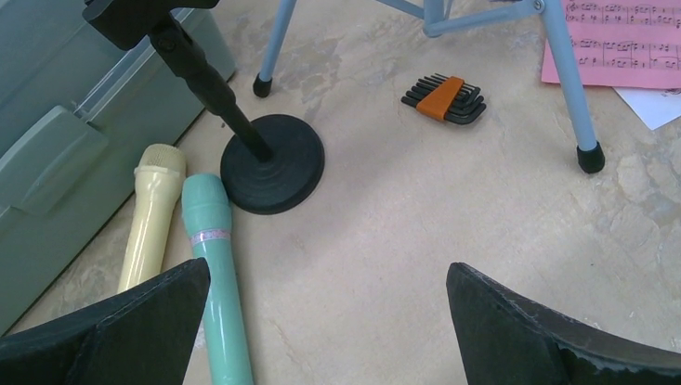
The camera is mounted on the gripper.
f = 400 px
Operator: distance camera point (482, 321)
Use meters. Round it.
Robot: approx. 0.11 meters
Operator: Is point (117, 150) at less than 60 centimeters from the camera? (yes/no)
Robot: yes
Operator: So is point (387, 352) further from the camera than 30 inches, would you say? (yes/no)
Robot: no
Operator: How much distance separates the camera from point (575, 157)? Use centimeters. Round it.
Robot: approx. 35 centimeters
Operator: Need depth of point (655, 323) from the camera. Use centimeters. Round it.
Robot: approx. 29 centimeters
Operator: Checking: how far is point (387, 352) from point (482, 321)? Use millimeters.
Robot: approx. 236 millimeters
